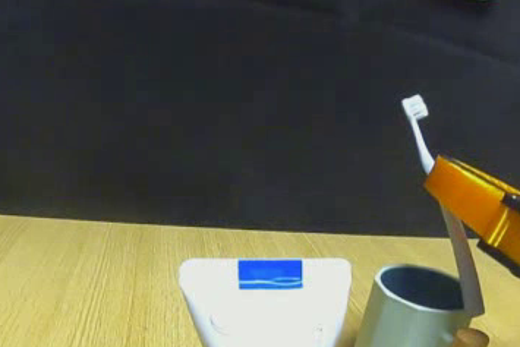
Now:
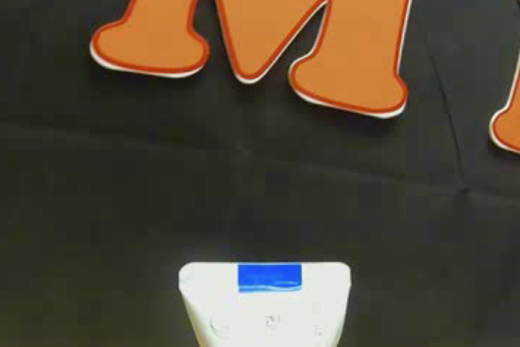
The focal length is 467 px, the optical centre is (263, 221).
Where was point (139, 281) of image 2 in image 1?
[251, 135]
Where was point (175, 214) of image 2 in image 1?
[284, 72]
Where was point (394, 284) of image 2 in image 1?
[487, 155]
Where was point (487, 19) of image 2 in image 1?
out of view
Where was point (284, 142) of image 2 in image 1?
[391, 12]
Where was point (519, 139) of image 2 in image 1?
out of view
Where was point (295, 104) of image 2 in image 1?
out of view
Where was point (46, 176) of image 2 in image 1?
[164, 36]
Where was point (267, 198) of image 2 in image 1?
[372, 64]
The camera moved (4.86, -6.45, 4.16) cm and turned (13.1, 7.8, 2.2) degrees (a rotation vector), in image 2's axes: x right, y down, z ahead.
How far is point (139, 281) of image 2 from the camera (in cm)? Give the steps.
In image 1: (251, 135)
Lens distortion: too large to triangulate
Depth ≈ 55.8 cm
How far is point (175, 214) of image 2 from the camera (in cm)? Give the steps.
In image 1: (284, 72)
Lens distortion: too large to triangulate
Depth ≈ 53.9 cm
